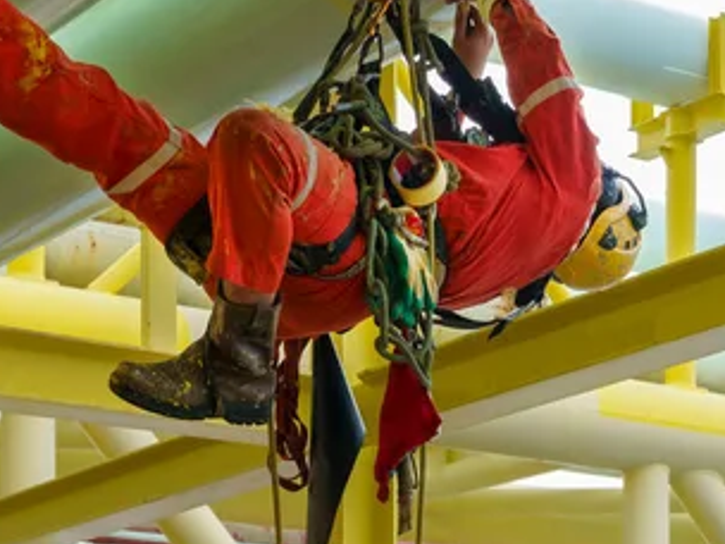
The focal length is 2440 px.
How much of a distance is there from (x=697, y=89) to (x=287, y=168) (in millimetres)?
3272

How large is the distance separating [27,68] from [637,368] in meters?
2.74

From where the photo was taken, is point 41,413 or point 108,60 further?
point 41,413

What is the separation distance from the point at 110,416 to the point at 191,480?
0.83m

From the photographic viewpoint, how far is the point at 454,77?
20.7ft

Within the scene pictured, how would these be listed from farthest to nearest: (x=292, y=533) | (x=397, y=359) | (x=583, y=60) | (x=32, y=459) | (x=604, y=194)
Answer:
(x=292, y=533) → (x=32, y=459) → (x=583, y=60) → (x=604, y=194) → (x=397, y=359)

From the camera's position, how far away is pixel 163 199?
19.0ft

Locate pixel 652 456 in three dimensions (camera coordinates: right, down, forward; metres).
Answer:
(1.10, 0.70, 9.22)

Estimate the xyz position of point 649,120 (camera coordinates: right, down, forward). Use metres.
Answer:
(1.03, -0.54, 8.71)

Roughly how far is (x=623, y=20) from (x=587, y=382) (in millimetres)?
1248

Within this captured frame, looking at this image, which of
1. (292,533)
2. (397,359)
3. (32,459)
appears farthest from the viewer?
(292,533)

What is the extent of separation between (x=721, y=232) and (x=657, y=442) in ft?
9.61

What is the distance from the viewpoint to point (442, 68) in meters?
6.31

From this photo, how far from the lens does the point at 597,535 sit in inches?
538

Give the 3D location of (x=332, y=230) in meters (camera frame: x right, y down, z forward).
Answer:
(-0.07, -0.10, 5.60)

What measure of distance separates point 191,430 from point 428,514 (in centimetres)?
510

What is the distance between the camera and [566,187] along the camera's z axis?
6.15 meters

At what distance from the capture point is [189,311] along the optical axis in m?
11.2

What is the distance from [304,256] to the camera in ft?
18.5

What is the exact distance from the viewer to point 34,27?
5.56 meters

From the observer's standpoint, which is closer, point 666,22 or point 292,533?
point 666,22

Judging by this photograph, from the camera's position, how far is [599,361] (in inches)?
297

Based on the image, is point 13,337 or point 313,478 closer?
point 313,478
